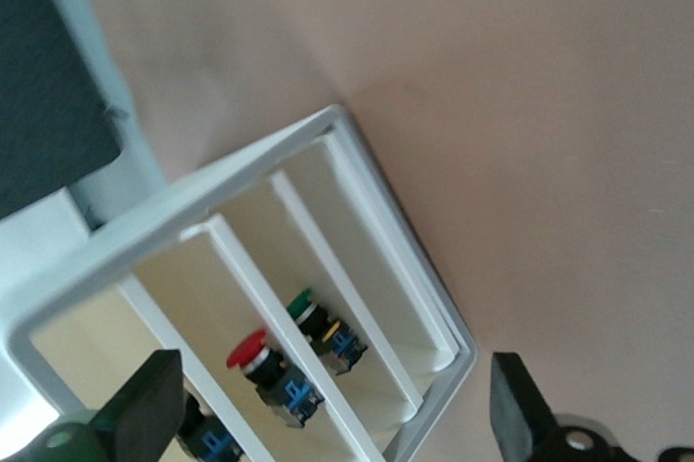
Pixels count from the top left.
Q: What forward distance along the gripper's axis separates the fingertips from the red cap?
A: 23.7 cm.
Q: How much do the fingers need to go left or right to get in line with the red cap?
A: Left: 8.4 cm.
